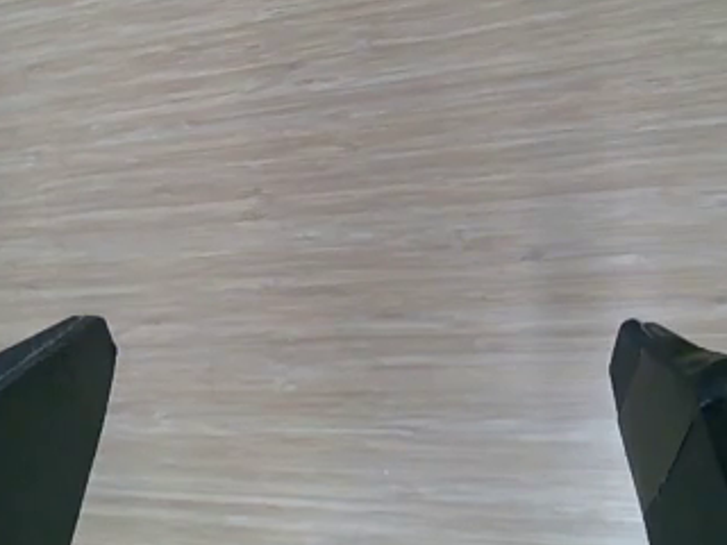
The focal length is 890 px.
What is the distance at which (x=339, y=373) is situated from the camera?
1.405 ft

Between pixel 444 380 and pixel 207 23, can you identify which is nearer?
pixel 444 380

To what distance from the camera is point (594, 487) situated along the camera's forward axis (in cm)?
38.2

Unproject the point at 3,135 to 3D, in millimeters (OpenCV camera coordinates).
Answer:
(-208, -80, 512)

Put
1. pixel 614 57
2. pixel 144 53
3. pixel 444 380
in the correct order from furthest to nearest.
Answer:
pixel 144 53, pixel 444 380, pixel 614 57

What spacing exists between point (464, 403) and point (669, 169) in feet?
0.45

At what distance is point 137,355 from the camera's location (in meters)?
0.47

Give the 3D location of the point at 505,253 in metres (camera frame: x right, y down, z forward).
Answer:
(0.063, -0.009, 0.397)

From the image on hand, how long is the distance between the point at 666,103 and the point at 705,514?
0.944 ft

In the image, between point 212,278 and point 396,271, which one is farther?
point 212,278

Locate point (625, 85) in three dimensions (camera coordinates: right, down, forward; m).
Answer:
(0.112, -0.080, 0.375)

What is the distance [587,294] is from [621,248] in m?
0.02

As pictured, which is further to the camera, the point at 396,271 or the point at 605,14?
the point at 396,271

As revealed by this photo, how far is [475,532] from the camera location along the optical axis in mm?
403

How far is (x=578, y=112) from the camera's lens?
15.09 inches

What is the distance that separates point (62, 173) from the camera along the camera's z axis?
0.49 metres

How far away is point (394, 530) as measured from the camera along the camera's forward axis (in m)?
0.42

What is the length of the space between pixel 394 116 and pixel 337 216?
5.5cm

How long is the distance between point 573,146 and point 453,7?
8.6 cm

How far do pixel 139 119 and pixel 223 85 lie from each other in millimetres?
54

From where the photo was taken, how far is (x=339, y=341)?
1.404 feet

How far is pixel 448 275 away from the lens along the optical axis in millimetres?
407

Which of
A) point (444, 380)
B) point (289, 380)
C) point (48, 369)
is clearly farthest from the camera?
point (289, 380)
